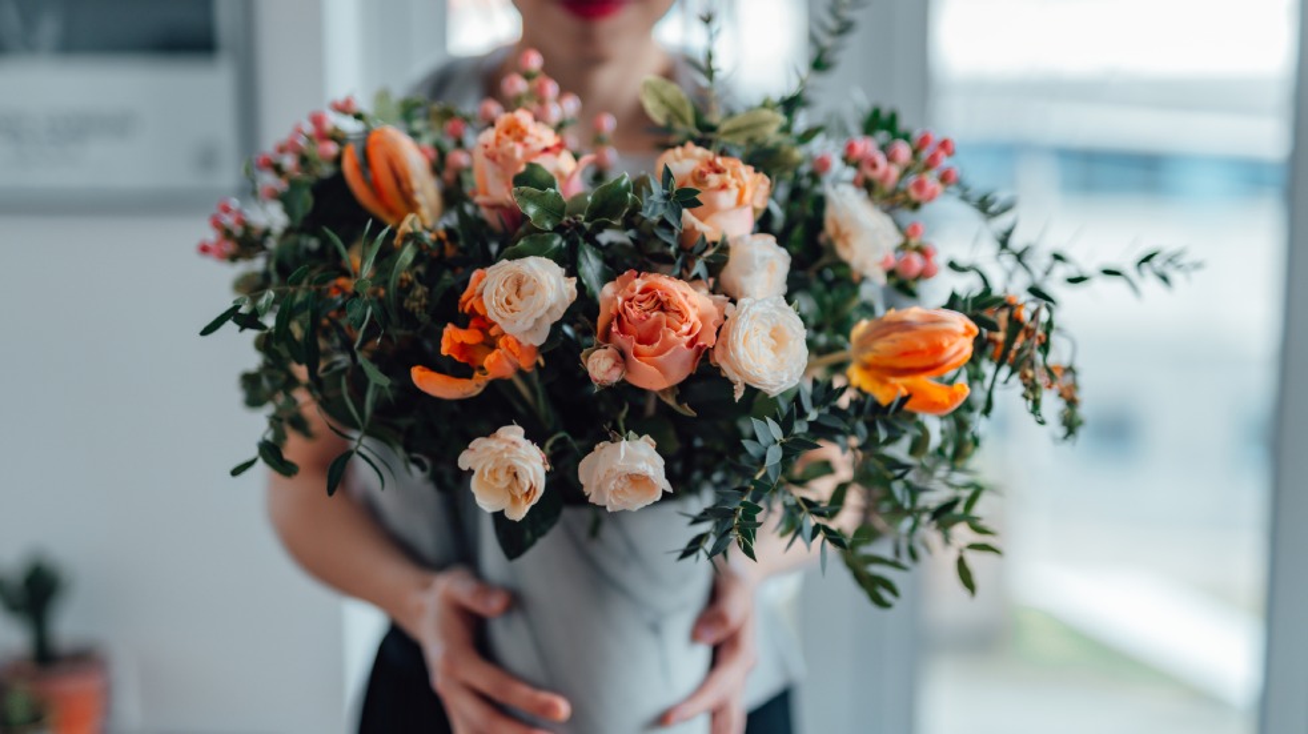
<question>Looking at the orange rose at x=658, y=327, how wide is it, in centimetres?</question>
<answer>Close to 6.1cm.</answer>
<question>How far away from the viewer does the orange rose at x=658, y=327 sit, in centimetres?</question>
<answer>89.5cm.</answer>
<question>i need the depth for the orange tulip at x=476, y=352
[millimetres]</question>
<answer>About 944mm.</answer>
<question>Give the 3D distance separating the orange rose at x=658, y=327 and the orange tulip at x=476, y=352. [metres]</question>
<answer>Approximately 0.111m.</answer>
